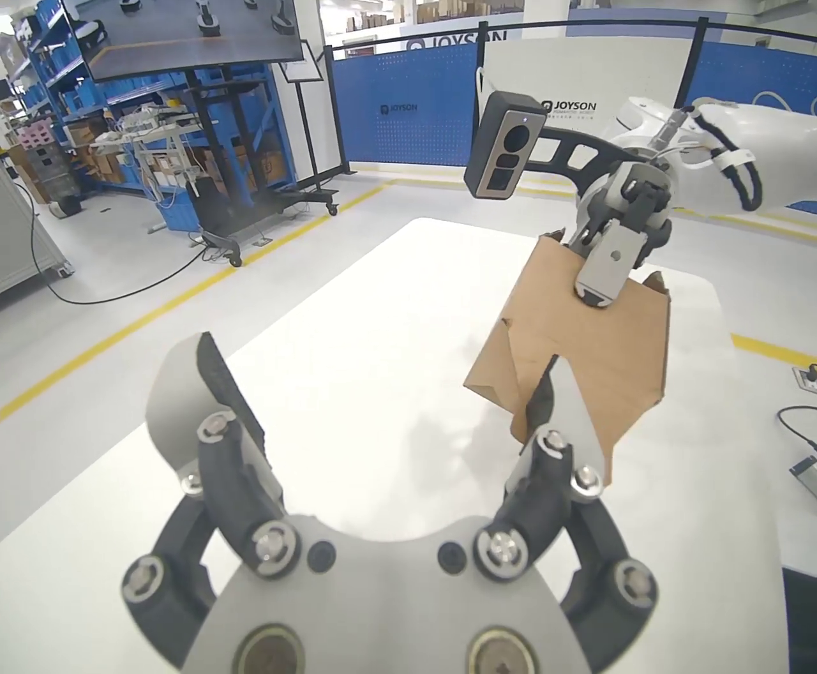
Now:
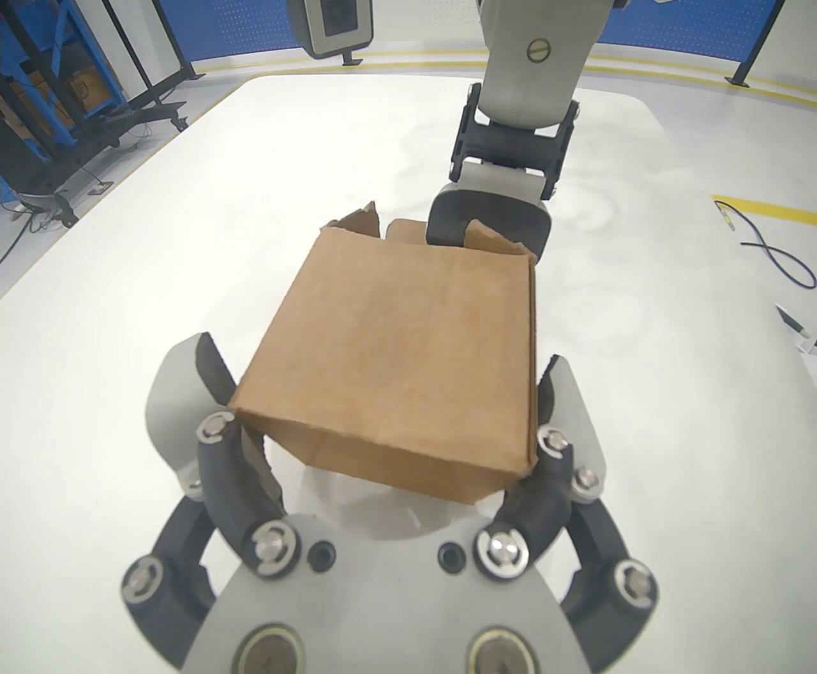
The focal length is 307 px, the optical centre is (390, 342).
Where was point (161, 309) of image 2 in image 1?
[364, 364]
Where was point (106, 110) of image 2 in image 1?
[280, 184]
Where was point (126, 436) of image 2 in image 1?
[346, 426]
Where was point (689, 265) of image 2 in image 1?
[702, 418]
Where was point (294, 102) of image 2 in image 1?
[445, 243]
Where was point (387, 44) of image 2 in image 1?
hidden
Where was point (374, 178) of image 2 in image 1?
[494, 312]
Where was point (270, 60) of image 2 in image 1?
[410, 170]
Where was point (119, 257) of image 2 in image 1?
[338, 326]
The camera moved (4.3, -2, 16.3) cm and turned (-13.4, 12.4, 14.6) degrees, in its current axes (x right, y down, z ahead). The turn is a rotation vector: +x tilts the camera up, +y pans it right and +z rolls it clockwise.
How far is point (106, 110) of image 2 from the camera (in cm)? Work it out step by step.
In image 1: (280, 184)
Lens distortion: too large to triangulate
Depth by eye ≈ 198.8 cm
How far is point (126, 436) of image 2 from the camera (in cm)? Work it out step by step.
In image 1: (346, 426)
Lens distortion: too large to triangulate
Depth by eye ≈ 16.0 cm
